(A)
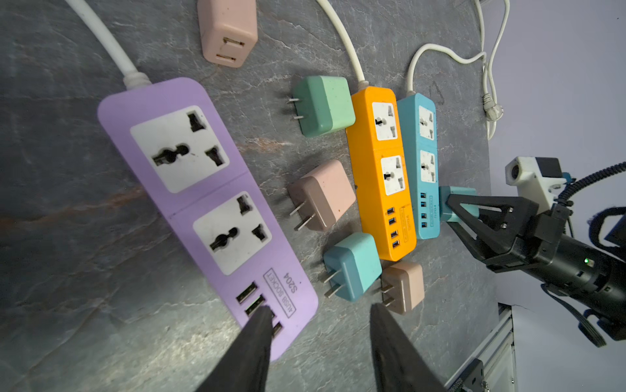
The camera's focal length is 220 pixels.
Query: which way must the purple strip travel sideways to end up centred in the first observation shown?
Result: right
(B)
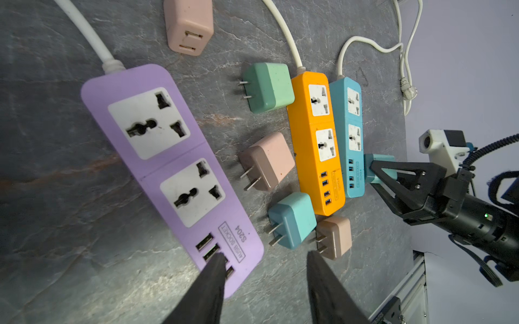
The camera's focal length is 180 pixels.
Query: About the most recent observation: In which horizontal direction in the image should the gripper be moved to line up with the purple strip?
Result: left
